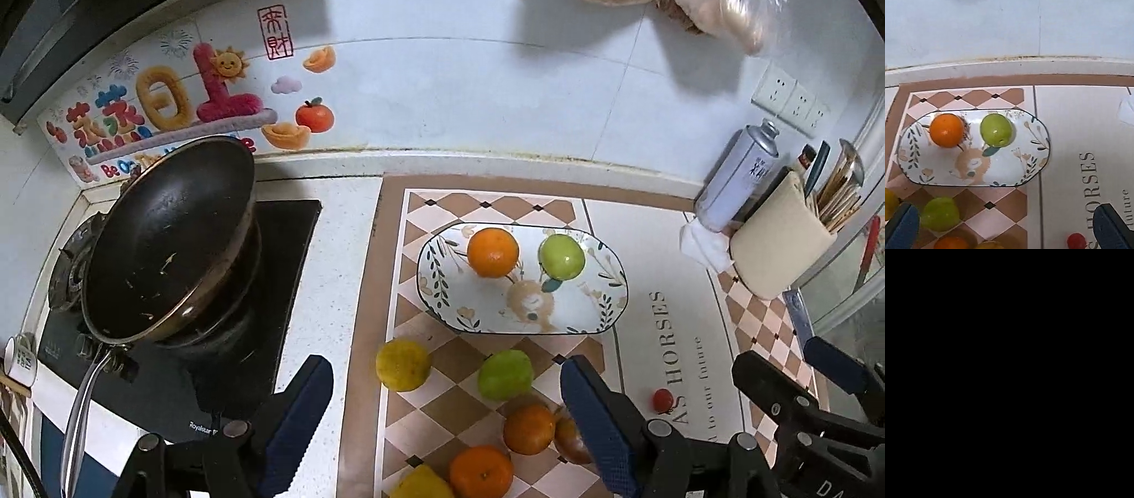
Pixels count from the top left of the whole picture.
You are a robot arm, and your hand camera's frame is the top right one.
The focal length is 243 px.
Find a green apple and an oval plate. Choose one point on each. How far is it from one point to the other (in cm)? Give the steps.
Green apple: pixel (995, 130), depth ≈ 40.0 cm
Oval plate: pixel (943, 171), depth ≈ 41.3 cm
Difference across the image ≈ 11.6 cm
Depth difference = 41.3 - 40.0 = 1.3 cm
Straight-line distance = √(difference across the image² + depth difference²) = √(11.6² + 1.3²) = 11.7 cm
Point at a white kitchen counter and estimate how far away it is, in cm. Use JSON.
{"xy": [1069, 71], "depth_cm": 53.0}
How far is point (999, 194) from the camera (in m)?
0.39
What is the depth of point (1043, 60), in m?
0.51
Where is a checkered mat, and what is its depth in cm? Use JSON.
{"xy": [991, 210], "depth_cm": 37.8}
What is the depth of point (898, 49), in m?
0.49
